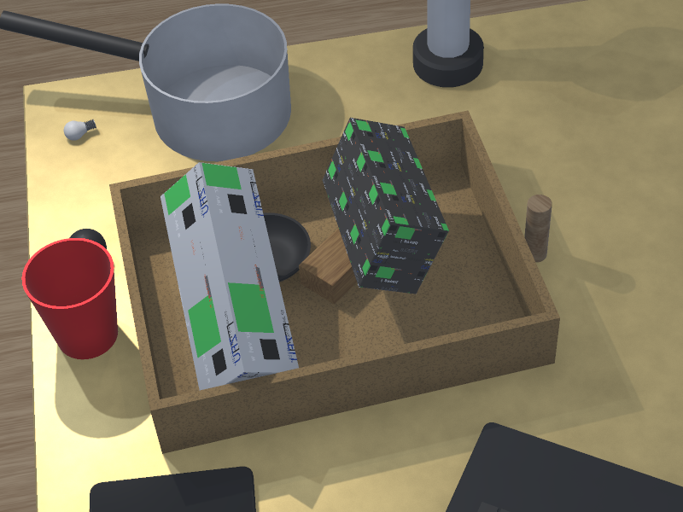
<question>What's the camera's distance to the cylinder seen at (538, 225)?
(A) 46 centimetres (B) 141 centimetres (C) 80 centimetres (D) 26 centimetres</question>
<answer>B</answer>
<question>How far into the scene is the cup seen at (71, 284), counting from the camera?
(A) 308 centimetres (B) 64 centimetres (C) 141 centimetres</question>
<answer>C</answer>
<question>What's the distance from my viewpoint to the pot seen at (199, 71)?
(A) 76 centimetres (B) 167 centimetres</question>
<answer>B</answer>
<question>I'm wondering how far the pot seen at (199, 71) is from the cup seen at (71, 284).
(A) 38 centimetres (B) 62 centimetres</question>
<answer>A</answer>
